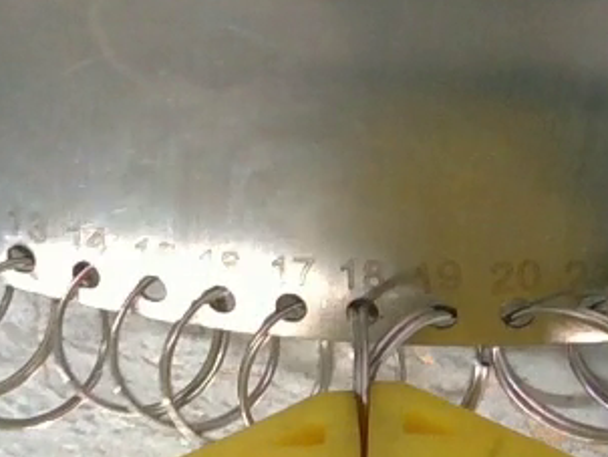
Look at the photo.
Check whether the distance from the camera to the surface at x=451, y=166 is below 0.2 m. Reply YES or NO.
YES

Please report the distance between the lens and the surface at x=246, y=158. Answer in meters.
0.101 m

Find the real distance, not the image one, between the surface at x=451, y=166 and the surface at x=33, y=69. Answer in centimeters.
5.5 cm

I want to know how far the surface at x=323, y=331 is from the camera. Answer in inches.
4.3 in

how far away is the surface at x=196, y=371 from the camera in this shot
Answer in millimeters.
121 mm

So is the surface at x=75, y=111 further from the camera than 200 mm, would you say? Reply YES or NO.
NO

